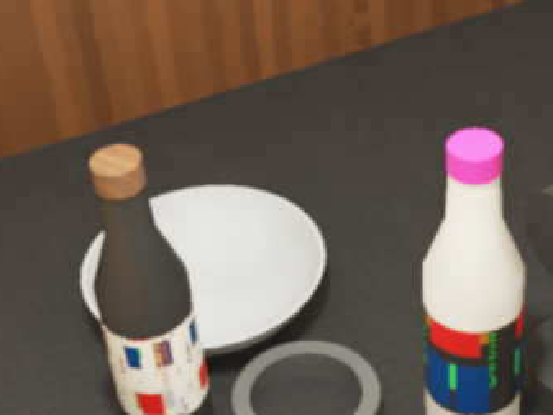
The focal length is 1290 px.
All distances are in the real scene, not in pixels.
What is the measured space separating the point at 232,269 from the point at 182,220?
0.194 ft

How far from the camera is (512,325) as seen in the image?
0.775 meters

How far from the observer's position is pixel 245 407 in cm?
85.8

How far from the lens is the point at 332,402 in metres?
0.887

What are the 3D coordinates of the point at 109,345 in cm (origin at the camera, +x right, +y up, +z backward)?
(-10.5, -8.7, -80.7)

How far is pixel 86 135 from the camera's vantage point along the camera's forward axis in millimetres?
1164

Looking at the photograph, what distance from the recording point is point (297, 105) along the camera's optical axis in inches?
46.04

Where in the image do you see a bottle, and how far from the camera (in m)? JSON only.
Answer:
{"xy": [473, 307], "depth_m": 0.755}

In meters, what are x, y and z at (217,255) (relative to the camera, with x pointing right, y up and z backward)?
(-0.047, -0.037, -1.011)

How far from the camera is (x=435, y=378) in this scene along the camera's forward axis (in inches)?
31.92

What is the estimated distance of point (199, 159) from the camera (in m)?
1.119

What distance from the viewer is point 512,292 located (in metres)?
0.758
